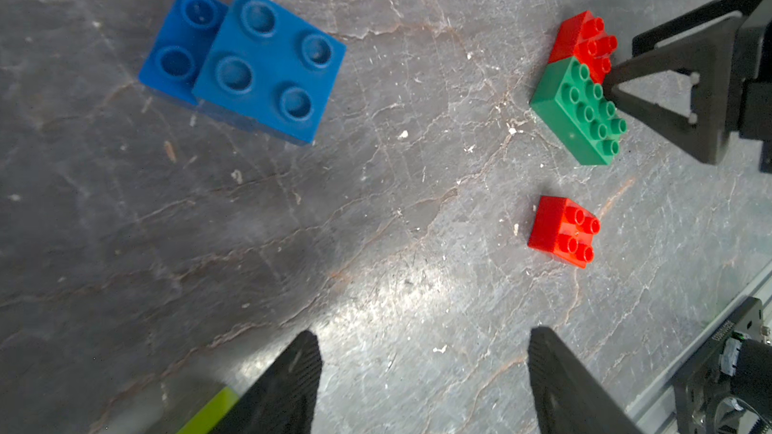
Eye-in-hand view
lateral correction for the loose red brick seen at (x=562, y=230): right
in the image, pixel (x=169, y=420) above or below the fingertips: below
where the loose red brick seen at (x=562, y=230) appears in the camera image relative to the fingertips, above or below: above
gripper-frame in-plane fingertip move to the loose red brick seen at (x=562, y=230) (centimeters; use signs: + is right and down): 8.1, 2.3
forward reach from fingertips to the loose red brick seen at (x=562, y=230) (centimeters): 8.5
